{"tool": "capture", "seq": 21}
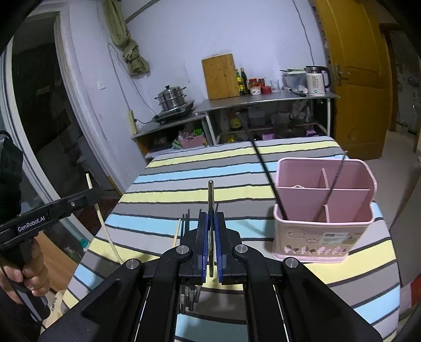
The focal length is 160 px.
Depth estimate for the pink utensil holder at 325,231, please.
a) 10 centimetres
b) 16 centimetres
b) 16 centimetres
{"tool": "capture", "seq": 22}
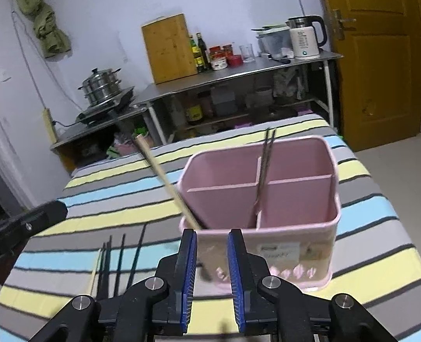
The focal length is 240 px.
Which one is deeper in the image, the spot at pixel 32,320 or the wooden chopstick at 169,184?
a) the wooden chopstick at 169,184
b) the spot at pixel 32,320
b) the spot at pixel 32,320
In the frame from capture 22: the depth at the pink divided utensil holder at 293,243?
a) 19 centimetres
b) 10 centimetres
a) 19 centimetres
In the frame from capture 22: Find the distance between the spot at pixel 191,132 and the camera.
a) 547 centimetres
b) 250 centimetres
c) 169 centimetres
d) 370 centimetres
c) 169 centimetres
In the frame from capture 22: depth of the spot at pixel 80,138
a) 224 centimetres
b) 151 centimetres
b) 151 centimetres
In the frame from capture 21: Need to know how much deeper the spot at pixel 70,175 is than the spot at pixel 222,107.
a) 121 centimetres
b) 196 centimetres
a) 121 centimetres
